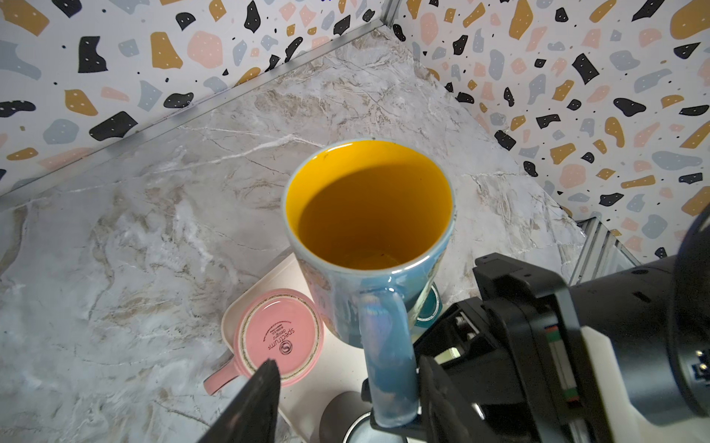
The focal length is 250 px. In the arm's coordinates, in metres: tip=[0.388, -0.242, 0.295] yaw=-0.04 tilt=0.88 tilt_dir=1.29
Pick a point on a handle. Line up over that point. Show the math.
Handle: pixel (390, 362)
Spot straight below the gripper: (300, 354)
Gap right in the picture ≈ 0.015 m
Gap up in the picture ≈ 0.005 m (as if seen from straight overhead; perspective puts the point's pixel below the landing spot)
Picture right, in the arm's axes = (cos(yaw), sin(yaw)) = (cos(-0.04), sin(-0.04)) = (0.999, -0.040)
Picture up, in the arm's axes = (-sin(yaw), cos(yaw)) = (0.040, 0.999)
Move = gap right × picture right + gap up × picture up = 0.015 × (0.999, -0.040) + 0.005 × (0.040, 0.999) = (0.015, 0.004) m
Goal = tip + move = (0.388, -0.242) + (0.015, 0.004) = (0.403, -0.238) m
Length of the move = √(0.015² + 0.004²) = 0.016 m
Lined up before moving (within 0.02 m)? 0.016 < 0.02, so yes
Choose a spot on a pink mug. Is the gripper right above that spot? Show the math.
Pink mug: pixel (279, 329)
Spot straight below the gripper: (300, 354)
Gap right in the picture ≈ -0.022 m
Gap up in the picture ≈ 0.022 m
Picture right, in the arm's axes = (cos(yaw), sin(yaw)) = (cos(-0.04), sin(-0.04)) = (0.999, -0.040)
Picture up, in the arm's axes = (-sin(yaw), cos(yaw)) = (0.040, 0.999)
Move = gap right × picture right + gap up × picture up = -0.022 × (0.999, -0.040) + 0.022 × (0.040, 0.999) = (-0.021, 0.023) m
Goal = tip + move = (0.388, -0.242) + (-0.021, 0.023) = (0.367, -0.219) m
Length of the move = √((-0.021)² + 0.023²) = 0.031 m
Lined up (within 0.02 m)? 0.031 ≥ 0.02, so no
